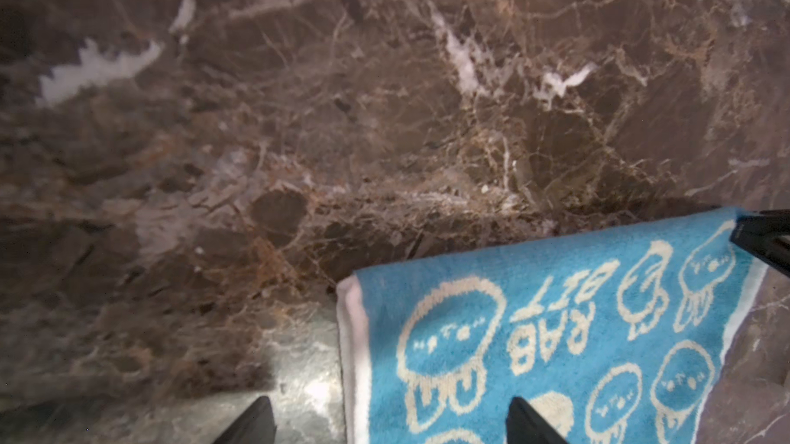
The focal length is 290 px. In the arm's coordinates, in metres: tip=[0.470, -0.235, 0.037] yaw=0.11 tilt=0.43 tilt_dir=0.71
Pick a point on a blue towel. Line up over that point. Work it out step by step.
Blue towel: pixel (593, 324)
Going straight down, the gripper lands at: (370, 386)
Offset right in the picture ≈ 0.119 m
Offset up in the picture ≈ 0.002 m
Picture right, in the arm's axes = (cos(yaw), sin(yaw)) = (cos(0.11), sin(0.11)) = (0.994, 0.110)
Picture up, in the arm's axes = (-sin(yaw), cos(yaw)) = (-0.110, 0.994)
Move = offset right × picture right + offset up × picture up = 0.119 × (0.994, 0.110) + 0.002 × (-0.110, 0.994) = (0.118, 0.015) m
New position = tip + move = (0.470, -0.235) + (0.118, 0.015) = (0.588, -0.220) m
Length of the move = √(0.118² + 0.015²) = 0.119 m
Lined up to begin with (within 0.02 m)? 0.119 ≥ 0.02, so no
